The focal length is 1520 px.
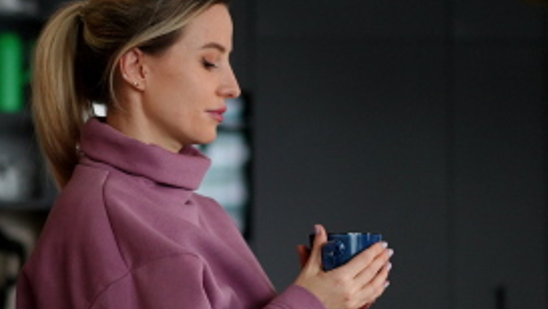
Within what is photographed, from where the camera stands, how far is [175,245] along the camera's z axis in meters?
1.56

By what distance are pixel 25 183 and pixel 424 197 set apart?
127 cm

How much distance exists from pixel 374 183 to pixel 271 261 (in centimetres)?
41

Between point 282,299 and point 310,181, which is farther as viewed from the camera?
point 310,181

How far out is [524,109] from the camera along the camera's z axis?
491 cm

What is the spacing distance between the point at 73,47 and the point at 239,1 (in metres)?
3.00

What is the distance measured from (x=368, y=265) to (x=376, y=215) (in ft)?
10.4

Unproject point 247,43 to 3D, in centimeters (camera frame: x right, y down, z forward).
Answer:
(-8, -35, 479)

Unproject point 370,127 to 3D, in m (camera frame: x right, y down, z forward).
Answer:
(0.30, -0.09, 4.84)

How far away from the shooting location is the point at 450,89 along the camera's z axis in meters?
4.88

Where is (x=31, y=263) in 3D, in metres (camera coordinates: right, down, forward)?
(-0.27, 0.12, 1.65)

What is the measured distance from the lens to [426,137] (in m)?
4.86

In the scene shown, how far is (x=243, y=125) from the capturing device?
481 cm

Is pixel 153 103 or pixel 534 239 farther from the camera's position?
pixel 534 239

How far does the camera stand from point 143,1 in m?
1.72

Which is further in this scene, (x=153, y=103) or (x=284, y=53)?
(x=284, y=53)

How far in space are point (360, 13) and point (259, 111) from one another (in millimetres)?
453

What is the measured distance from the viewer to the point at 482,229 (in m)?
4.87

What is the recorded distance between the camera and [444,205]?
191 inches

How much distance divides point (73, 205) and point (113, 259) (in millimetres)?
98

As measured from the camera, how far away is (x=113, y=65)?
1735 mm
